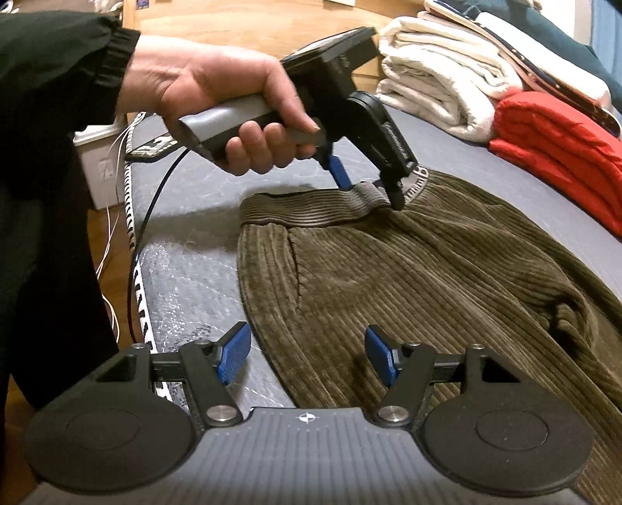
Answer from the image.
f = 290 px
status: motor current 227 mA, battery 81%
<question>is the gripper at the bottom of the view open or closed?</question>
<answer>it's open, with a gap between its two blue-padded fingers.</answer>
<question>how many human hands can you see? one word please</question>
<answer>one</answer>
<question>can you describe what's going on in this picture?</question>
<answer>someone in dark clothes is using a handheld gripper tool on a brown ribbed garment with an elastic waistband, laid out on a grey surface. folded fabrics, including white and red ones, are piled up behind it. the camera's own gripper, with blue-padded fingers, is at the bottom of the view.</answer>
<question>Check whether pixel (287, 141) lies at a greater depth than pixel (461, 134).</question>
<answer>no</answer>
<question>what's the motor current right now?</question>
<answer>the motor current is 227 mA.</answer>
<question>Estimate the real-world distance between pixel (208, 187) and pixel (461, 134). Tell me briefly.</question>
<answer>Straight line: 80.2 centimetres.</answer>
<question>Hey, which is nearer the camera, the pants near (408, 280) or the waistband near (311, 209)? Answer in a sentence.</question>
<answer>It looks like the pants is nearer.</answer>
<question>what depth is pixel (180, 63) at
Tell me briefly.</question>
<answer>Maybe 16.5 centimetres.</answer>
